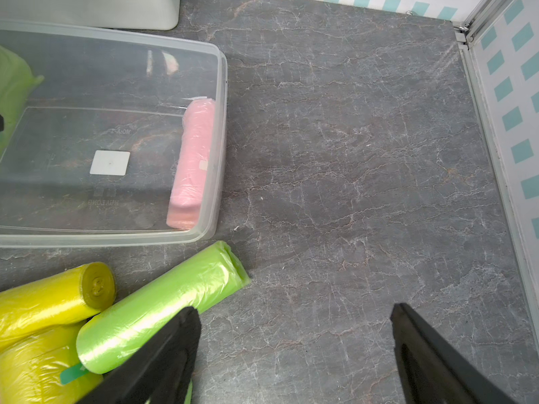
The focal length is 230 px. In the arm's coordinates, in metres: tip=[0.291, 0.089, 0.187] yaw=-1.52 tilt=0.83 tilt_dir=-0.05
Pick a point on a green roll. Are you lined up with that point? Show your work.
Green roll: pixel (209, 276)
Going straight down, the gripper lands at: (277, 301)
Gap right in the picture ≈ -0.070 m
Gap up in the picture ≈ 0.024 m
Picture right, in the arm's axes = (cos(yaw), sin(yaw)) = (cos(-1.52), sin(-1.52)) = (0.051, -0.999)
Picture up, in the arm's axes = (-sin(yaw), cos(yaw)) = (0.999, 0.051)
Move = gap right · picture right + gap up · picture up = -0.070 · (0.051, -0.999) + 0.024 · (0.999, 0.051) = (0.020, 0.071) m
Goal = tip + move = (0.291, 0.089) + (0.020, 0.071) = (0.311, 0.160) m
Distance to move = √(0.020² + 0.071²) = 0.074 m
Lined up (within 0.02 m)? 0.074 ≥ 0.02, so no
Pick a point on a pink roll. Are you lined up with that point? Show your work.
Pink roll: pixel (187, 194)
Going straight down, the gripper lands at: (277, 301)
Gap right in the picture ≈ -0.102 m
Gap up in the picture ≈ 0.100 m
Picture right, in the arm's axes = (cos(yaw), sin(yaw)) = (cos(-1.52), sin(-1.52)) = (0.051, -0.999)
Picture up, in the arm's axes = (-sin(yaw), cos(yaw)) = (0.999, 0.051)
Move = gap right · picture right + gap up · picture up = -0.102 · (0.051, -0.999) + 0.100 · (0.999, 0.051) = (0.095, 0.107) m
Goal = tip + move = (0.291, 0.089) + (0.095, 0.107) = (0.386, 0.196) m
Distance to move = √(0.095² + 0.107²) = 0.143 m
Lined up (within 0.02 m)? 0.143 ≥ 0.02, so no
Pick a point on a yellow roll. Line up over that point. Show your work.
Yellow roll: pixel (66, 298)
Going straight down, the gripper lands at: (277, 301)
Gap right in the picture ≈ -0.189 m
Gap up in the picture ≈ 0.004 m
Picture right, in the arm's axes = (cos(yaw), sin(yaw)) = (cos(-1.52), sin(-1.52)) = (0.051, -0.999)
Picture up, in the arm's axes = (-sin(yaw), cos(yaw)) = (0.999, 0.051)
Move = gap right · picture right + gap up · picture up = -0.189 · (0.051, -0.999) + 0.004 · (0.999, 0.051) = (-0.006, 0.189) m
Goal = tip + move = (0.291, 0.089) + (-0.006, 0.189) = (0.285, 0.278) m
Distance to move = √((-0.006)² + 0.189²) = 0.189 m
Lined up already (within 0.02 m)? 0.189 ≥ 0.02, so no
